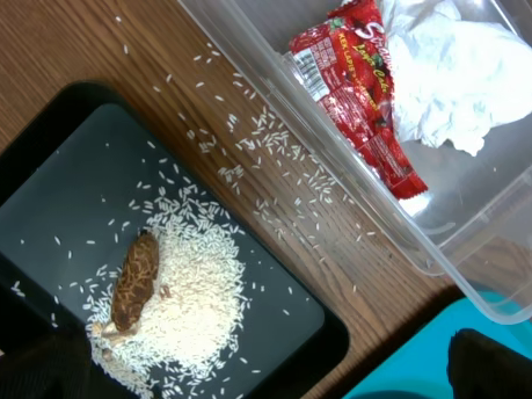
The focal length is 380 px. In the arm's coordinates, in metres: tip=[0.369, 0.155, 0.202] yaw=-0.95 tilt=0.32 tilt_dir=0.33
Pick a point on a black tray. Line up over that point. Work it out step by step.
Black tray: at (27, 203)
Spot straight below the gripper: (245, 213)
Offset right in the image ~ -0.166 m
Offset up in the image ~ 0.009 m
Image right, in the arm's axes = (cos(yaw), sin(yaw)) = (cos(-0.95), sin(-0.95)) = (0.582, -0.813)
Image up, in the arm's axes = (-sin(yaw), cos(yaw)) = (0.813, 0.582)
Move = offset right * image right + offset up * image up = -0.166 * (0.582, -0.813) + 0.009 * (0.813, 0.582) = (-0.089, 0.140) m
Target = tip + move = (0.369, 0.155) + (-0.089, 0.140) = (0.280, 0.295) m
Distance to move = sqrt((-0.089)**2 + 0.140**2) = 0.166 m
Lined up before moving (within 0.02 m)? 0.166 >= 0.02, so no
